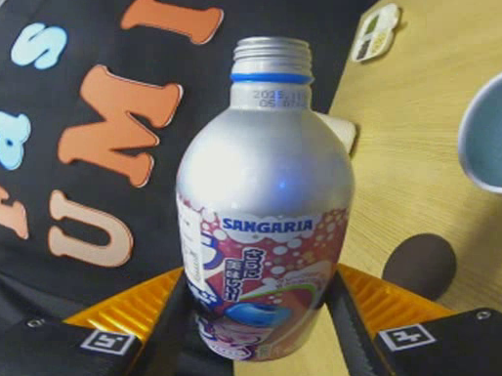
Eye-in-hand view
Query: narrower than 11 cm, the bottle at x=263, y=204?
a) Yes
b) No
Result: a) Yes
